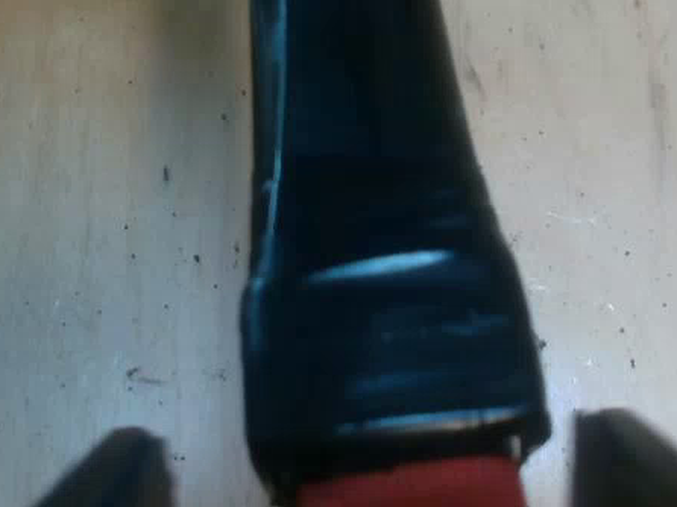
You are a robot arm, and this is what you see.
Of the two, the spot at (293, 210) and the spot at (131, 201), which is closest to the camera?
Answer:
The spot at (293, 210).
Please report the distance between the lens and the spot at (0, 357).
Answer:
230 millimeters.
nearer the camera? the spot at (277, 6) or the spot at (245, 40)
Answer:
The spot at (277, 6).
